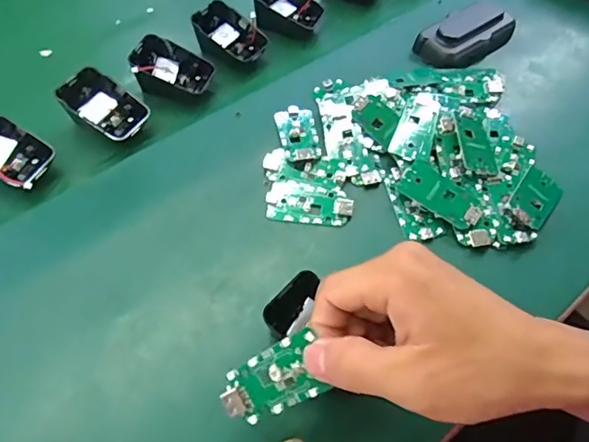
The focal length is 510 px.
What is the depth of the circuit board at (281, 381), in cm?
26.3
